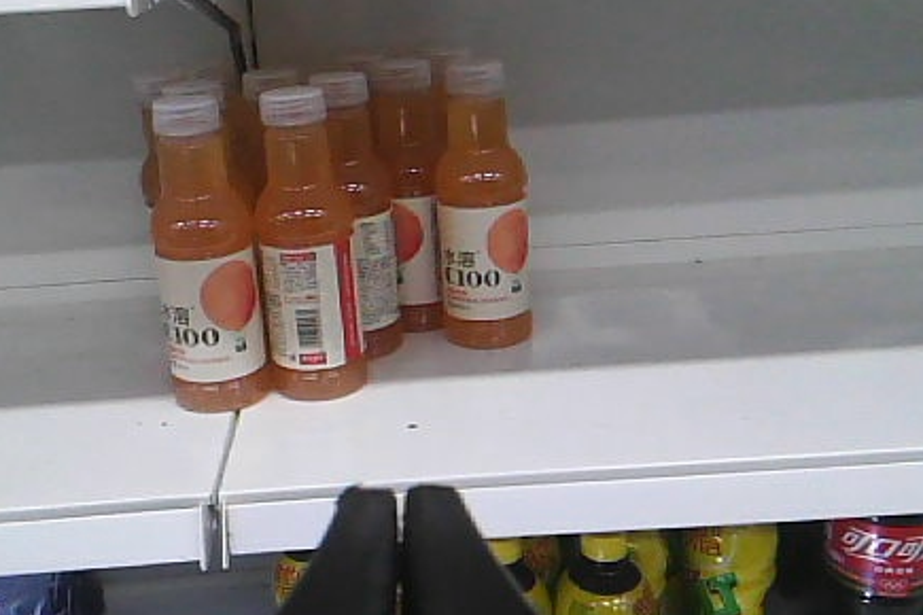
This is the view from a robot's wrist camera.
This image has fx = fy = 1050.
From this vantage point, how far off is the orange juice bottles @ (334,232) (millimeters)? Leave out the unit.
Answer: 649
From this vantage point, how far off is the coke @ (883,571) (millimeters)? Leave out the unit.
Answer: 752
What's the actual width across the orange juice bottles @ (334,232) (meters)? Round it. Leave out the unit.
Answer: 0.06
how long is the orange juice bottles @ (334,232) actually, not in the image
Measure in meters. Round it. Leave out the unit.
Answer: 0.20
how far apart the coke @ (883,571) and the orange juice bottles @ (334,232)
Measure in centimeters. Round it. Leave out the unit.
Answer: 46
